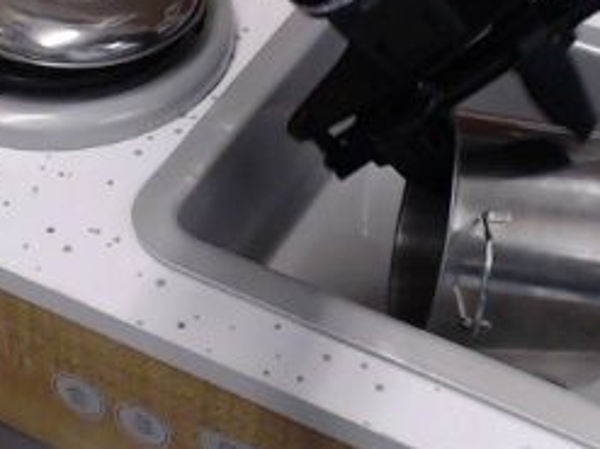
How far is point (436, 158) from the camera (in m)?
0.479
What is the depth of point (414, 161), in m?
0.479
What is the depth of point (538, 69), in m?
0.458
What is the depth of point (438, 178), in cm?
48.7
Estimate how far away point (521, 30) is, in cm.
45.4
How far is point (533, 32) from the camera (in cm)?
45.1
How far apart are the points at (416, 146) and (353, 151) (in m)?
0.022
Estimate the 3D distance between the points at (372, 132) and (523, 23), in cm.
5.8
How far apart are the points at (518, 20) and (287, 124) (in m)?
0.079
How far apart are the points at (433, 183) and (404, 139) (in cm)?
2.6
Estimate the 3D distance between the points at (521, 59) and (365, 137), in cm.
5.4
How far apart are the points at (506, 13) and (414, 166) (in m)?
0.058
